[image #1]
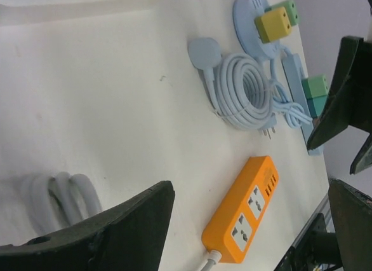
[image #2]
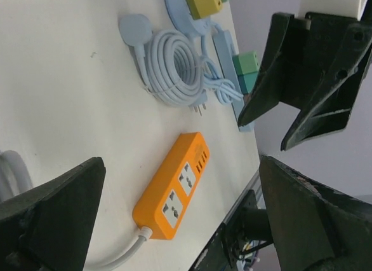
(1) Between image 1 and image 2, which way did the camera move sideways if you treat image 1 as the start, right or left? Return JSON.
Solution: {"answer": "right"}
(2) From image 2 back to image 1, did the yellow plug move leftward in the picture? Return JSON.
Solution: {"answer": "no"}
